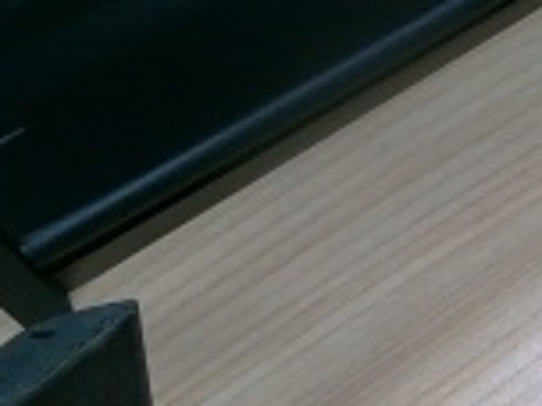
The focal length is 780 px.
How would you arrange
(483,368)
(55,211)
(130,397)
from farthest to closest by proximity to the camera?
(55,211), (483,368), (130,397)

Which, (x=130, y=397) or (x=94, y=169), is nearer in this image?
(x=130, y=397)

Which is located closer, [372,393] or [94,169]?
[372,393]

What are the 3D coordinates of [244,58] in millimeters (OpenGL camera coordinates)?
(-8, 50, -286)

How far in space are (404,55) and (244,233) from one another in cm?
8.0

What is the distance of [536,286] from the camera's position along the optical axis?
0.654 ft

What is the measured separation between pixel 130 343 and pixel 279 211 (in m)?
0.166

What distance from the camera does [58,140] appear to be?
0.952ft

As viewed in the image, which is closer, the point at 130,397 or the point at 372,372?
the point at 130,397

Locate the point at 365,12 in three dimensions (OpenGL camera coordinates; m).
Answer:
(0.034, 0.067, -0.279)

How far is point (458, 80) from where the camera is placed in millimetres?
270

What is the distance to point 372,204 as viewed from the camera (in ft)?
0.800

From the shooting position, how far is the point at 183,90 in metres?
0.285

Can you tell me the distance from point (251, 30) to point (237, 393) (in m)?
0.141

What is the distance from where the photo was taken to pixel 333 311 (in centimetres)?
22.0

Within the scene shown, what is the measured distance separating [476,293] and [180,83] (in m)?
0.136

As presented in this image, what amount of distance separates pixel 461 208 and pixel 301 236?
2.01 inches

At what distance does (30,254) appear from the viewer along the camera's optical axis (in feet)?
0.832

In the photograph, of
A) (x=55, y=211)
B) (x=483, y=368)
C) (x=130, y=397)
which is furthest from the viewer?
(x=55, y=211)

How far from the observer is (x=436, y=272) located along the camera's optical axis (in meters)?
0.216

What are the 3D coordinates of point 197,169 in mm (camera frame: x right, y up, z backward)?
(-21, 10, -258)

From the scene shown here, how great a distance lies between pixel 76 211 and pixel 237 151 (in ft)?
0.171

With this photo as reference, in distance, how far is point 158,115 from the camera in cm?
28.0
